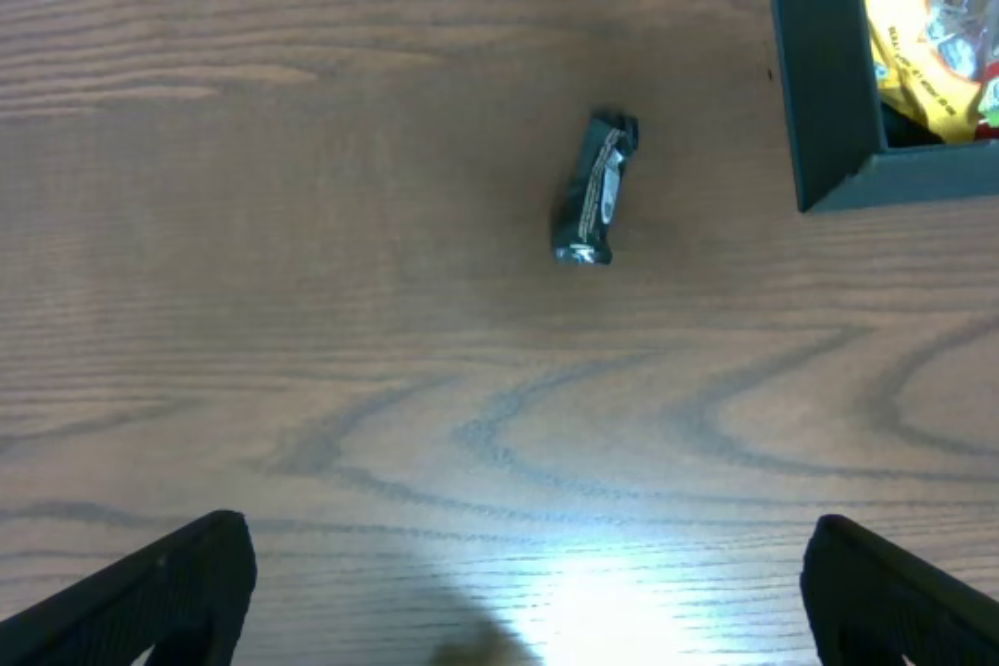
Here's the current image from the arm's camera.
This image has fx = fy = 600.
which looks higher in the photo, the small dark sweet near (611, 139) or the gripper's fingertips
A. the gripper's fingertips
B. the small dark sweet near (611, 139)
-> B.
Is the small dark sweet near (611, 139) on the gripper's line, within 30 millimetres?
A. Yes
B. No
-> B.
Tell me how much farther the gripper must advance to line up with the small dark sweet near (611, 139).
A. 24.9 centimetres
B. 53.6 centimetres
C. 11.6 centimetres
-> A.
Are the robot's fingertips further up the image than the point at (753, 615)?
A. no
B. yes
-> B.
